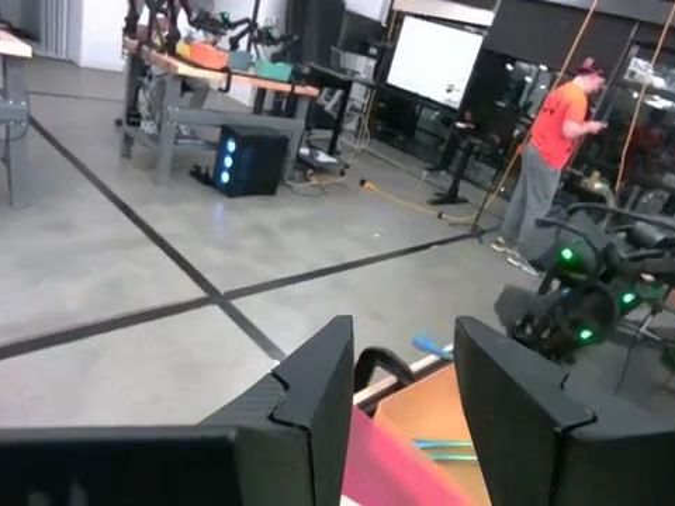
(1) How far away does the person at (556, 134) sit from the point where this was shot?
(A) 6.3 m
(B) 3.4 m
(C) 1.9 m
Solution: (B) 3.4 m
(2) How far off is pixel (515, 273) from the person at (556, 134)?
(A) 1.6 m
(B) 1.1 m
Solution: (B) 1.1 m
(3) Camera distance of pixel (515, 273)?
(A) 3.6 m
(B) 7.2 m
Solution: (A) 3.6 m
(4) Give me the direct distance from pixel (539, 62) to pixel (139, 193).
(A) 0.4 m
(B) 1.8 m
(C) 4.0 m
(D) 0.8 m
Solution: (C) 4.0 m
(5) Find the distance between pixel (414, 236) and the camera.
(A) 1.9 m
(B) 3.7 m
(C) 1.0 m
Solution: (B) 3.7 m
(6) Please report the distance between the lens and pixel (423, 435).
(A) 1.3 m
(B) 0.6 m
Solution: (B) 0.6 m
